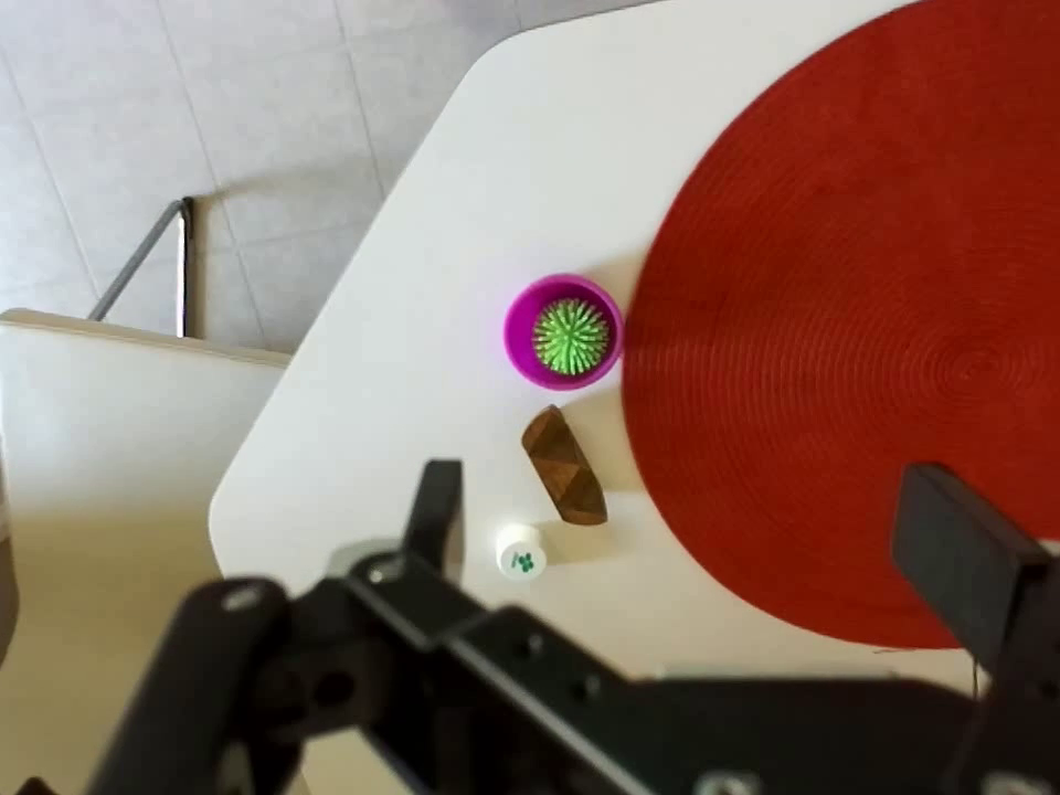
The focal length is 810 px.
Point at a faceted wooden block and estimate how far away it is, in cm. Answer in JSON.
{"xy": [566, 469], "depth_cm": 43.6}
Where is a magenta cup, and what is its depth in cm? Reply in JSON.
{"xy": [520, 332], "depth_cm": 40.1}
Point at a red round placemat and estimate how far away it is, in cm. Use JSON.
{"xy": [939, 332], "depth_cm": 42.0}
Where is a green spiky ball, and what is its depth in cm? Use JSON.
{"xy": [573, 337], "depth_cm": 39.7}
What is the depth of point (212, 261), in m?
1.215
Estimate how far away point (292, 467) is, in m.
0.470
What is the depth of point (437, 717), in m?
0.097
